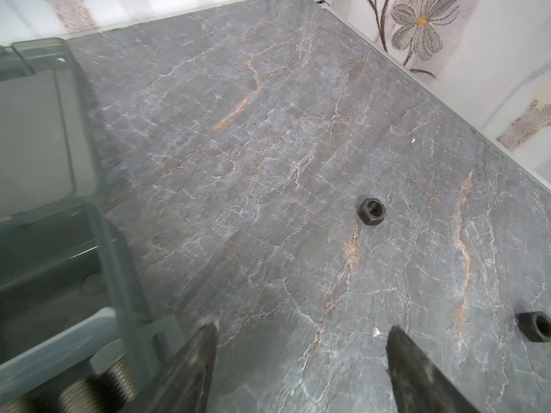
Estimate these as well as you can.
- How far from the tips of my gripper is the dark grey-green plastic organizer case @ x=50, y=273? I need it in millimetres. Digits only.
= 166
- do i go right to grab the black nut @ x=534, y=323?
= Yes.
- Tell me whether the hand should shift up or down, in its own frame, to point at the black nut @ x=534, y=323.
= down
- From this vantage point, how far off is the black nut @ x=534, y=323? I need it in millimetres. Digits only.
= 185
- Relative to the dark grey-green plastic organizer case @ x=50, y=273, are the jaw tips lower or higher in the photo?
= Lower.
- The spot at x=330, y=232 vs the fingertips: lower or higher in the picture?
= Higher.
